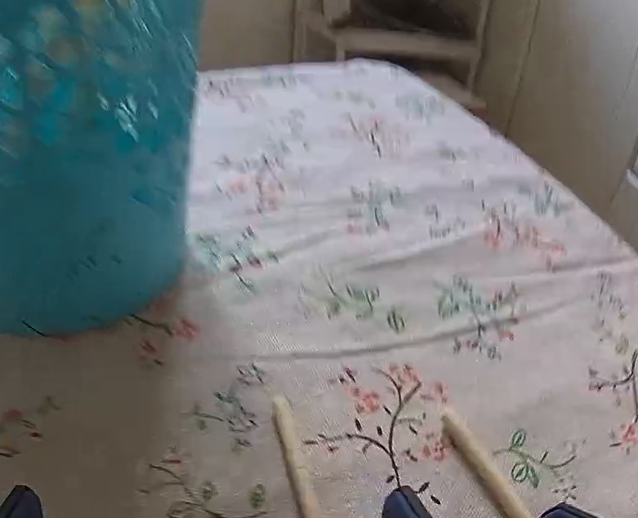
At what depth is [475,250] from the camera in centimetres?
24.4

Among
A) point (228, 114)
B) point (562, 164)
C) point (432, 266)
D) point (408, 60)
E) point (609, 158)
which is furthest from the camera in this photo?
point (408, 60)

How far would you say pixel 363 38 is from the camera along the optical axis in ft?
3.064

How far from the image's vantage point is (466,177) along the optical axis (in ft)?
0.986

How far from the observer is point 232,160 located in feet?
0.918

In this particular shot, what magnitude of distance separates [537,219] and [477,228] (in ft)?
0.164

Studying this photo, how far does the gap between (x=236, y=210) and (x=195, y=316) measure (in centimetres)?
7.3

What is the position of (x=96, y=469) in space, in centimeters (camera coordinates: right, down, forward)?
(-6.5, 6.2, 12.9)

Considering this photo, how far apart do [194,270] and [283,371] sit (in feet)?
0.206

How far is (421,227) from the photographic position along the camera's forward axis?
0.826 ft

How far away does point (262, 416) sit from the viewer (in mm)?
155

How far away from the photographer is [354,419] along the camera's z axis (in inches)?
6.27

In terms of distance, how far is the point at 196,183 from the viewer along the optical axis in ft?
0.842

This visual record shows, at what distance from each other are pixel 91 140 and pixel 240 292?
91mm

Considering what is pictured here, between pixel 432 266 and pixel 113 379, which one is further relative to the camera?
pixel 432 266

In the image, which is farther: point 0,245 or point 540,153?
point 540,153

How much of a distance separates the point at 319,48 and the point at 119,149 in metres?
1.025

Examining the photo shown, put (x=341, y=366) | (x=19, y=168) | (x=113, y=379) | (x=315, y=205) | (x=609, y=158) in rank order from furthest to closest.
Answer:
1. (x=609, y=158)
2. (x=315, y=205)
3. (x=341, y=366)
4. (x=113, y=379)
5. (x=19, y=168)

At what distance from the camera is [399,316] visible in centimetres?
20.0

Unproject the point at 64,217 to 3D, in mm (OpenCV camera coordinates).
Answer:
(-74, -15, 136)

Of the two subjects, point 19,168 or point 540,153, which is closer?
point 19,168

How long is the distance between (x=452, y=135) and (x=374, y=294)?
18.8cm

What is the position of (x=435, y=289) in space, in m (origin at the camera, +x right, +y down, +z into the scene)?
(0.051, 0.012, 0.217)
